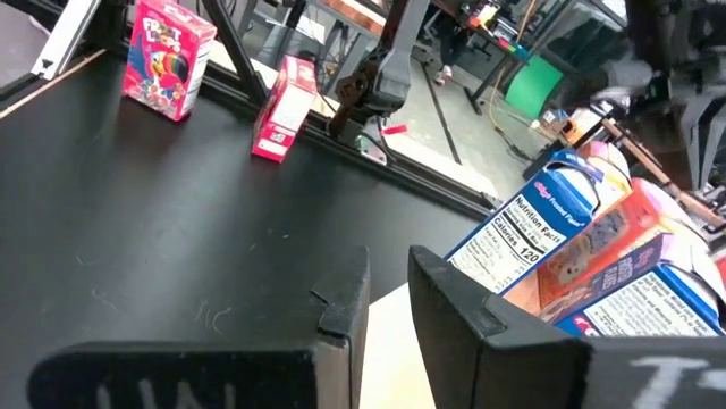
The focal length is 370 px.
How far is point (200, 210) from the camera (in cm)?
39.6
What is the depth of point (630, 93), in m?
0.28
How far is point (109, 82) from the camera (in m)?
0.46
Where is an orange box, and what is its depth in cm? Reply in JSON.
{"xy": [647, 215], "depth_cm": 28.1}
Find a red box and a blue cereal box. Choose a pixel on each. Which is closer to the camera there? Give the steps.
Red box: pixel (293, 92), depth ≈ 44.8 cm
Blue cereal box: pixel (550, 209), depth ≈ 19.5 cm
Compare the depths: 19.5 < 44.8
Closer: blue cereal box
